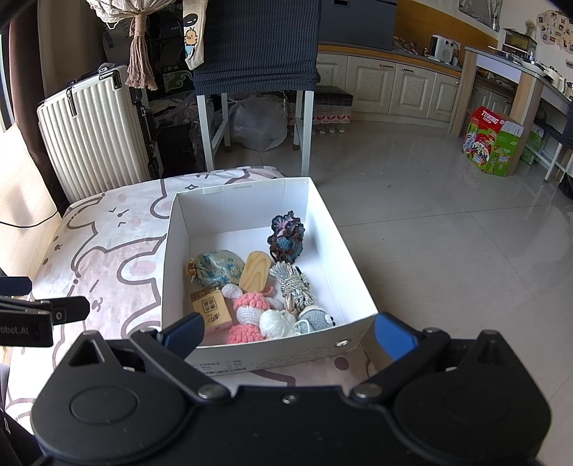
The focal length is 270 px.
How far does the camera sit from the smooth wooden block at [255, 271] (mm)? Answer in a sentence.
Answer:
The smooth wooden block at [255, 271] has a depth from the camera of 439 millimetres.
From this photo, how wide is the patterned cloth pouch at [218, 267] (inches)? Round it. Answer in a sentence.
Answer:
From the image, the width of the patterned cloth pouch at [218, 267] is estimated at 4 inches.
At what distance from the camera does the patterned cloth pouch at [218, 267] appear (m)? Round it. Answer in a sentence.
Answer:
The z-distance from the camera to the patterned cloth pouch at [218, 267] is 0.43 metres.
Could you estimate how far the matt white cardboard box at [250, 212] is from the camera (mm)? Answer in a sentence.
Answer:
The camera sees the matt white cardboard box at [250, 212] at a depth of 519 millimetres.
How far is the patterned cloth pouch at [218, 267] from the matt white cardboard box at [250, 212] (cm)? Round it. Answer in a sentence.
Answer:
Between the patterned cloth pouch at [218, 267] and the matt white cardboard box at [250, 212], the distance is 14 centimetres.
